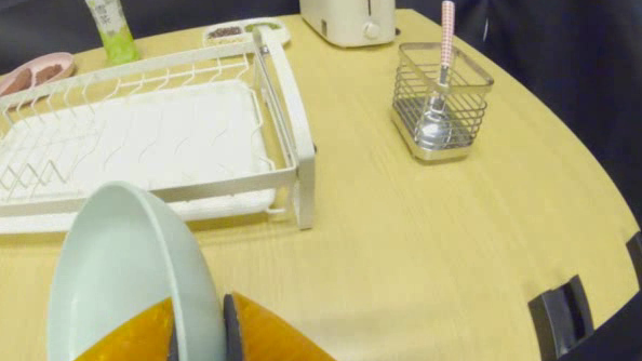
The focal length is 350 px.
[request] What's the camera depth reading for the surface at [160, 41] (cm)?
[reply] 63.5 cm
[request] What's the camera depth reading for the green bottle at [110, 21] (cm)?
[reply] 45.1 cm
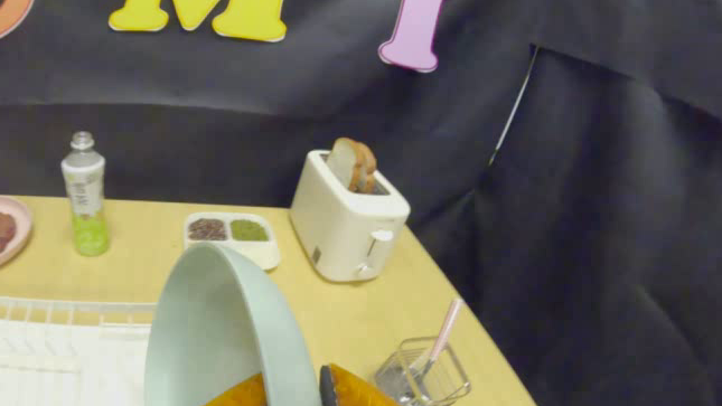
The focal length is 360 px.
[request] What's the camera depth reading for the basket at [45, 394] (cm)?
[reply] 22.2 cm
[request] What's the camera depth reading for the surface at [302, 60] (cm)?
[reply] 68.8 cm
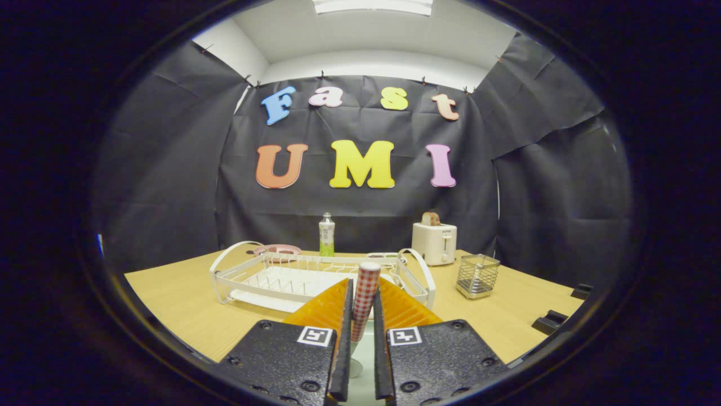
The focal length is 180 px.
[request] What's the camera depth reading for the white toaster at [434, 242] (cm)?
[reply] 61.0 cm
[request] What's the camera depth reading for the green-labelled bottle at [326, 234] (cm)?
[reply] 65.4 cm
